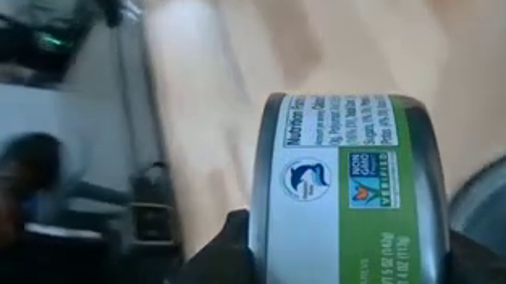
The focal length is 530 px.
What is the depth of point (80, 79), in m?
0.84
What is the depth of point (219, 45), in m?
0.53
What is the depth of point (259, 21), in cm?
47.6
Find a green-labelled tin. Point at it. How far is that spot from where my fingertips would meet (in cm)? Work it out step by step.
Where the fingertips would meet: pixel (341, 241), depth ≈ 10.9 cm
Green-labelled tin: pixel (351, 260), depth ≈ 8.7 cm
Ahead = object depth - fingertip depth = 8.7 - 10.9 = -2.2 cm
Right of the fingertips ≈ 0.0 cm
Down from the fingertips ≈ 0.0 cm
Total distance = √(ahead² + right² + down²) = √((-2.2)² + 0.0² + 0.0²) = 2.2 cm
